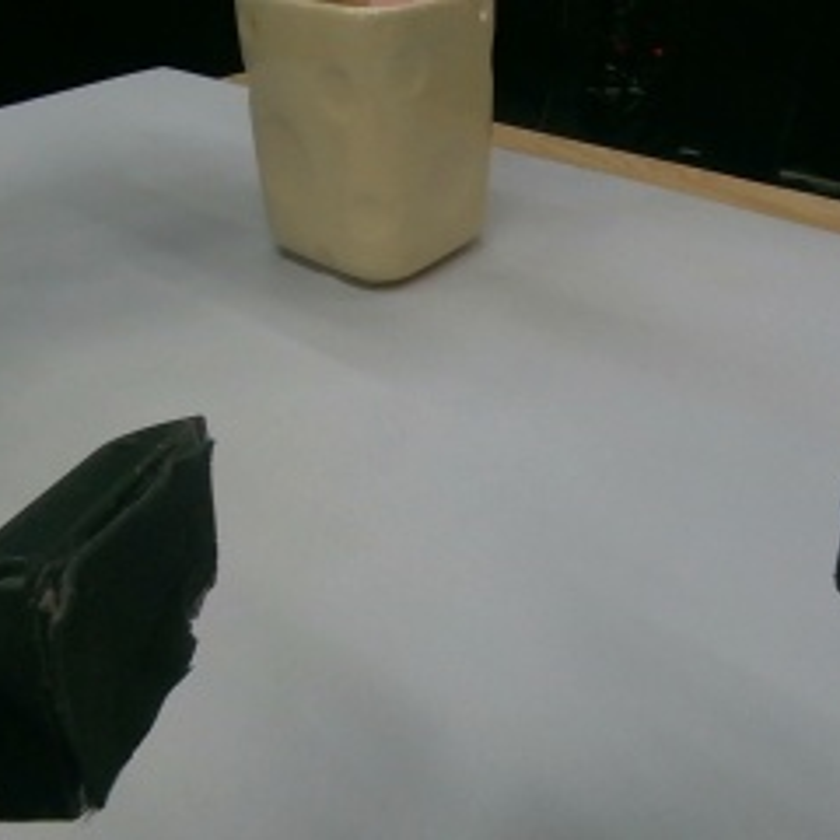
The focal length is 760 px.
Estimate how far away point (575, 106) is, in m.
1.652
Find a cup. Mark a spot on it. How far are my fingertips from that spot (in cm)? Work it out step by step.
Where the fingertips would meet: pixel (510, 463), depth ~ 11.2 cm
Cup: pixel (369, 145), depth ~ 28.7 cm
Forward = object depth - fingertip depth = 28.7 - 11.2 = 17.5 cm
Right of the fingertips ~ -3.9 cm
Down from the fingertips ~ -11.0 cm
Total distance = sqrt(forward**2 + right**2 + down**2) = sqrt(17.5**2 + (-3.9)**2 + (-11.0)**2) = 21.0 cm
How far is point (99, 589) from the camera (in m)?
0.066
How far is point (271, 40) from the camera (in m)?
0.285
